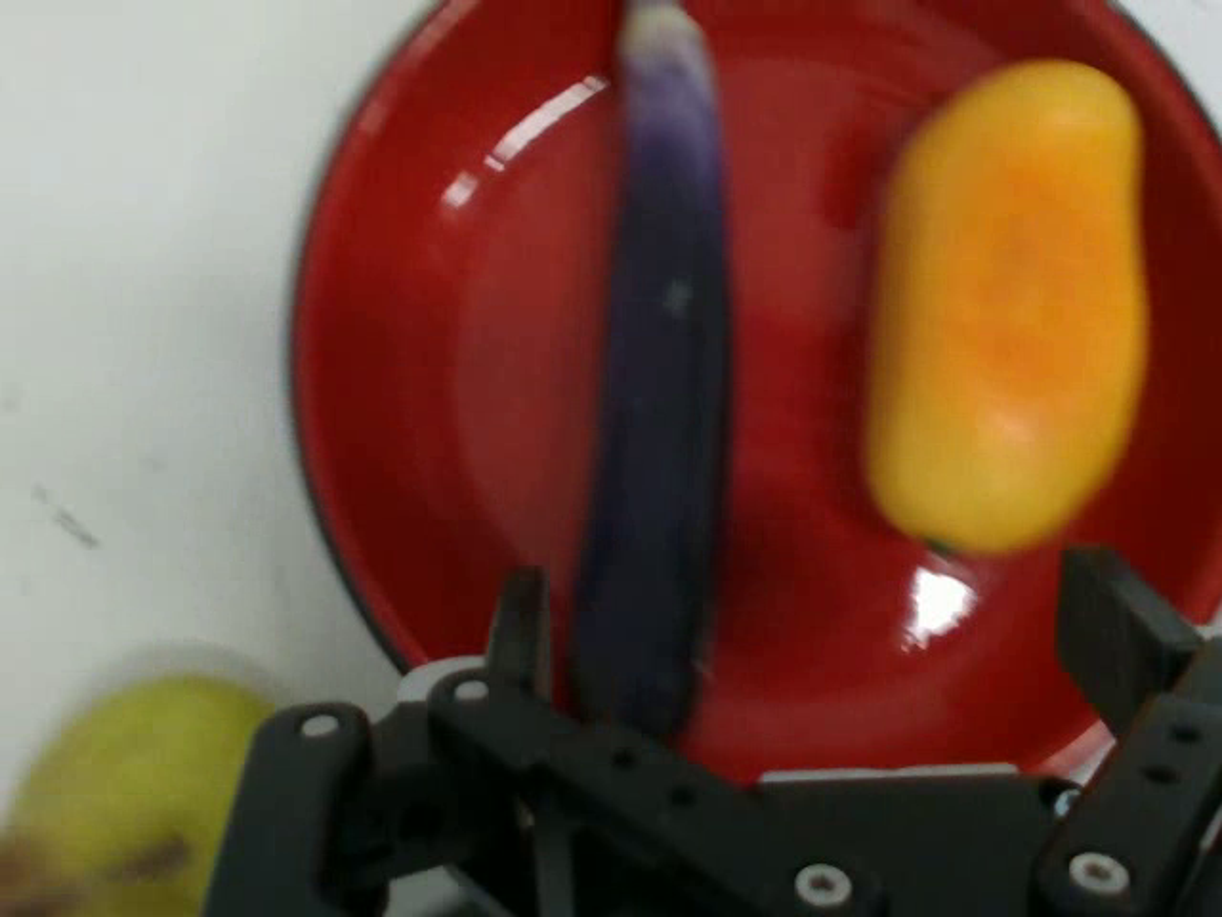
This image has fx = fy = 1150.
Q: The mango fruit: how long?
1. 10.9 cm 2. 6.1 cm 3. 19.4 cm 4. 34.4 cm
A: 1
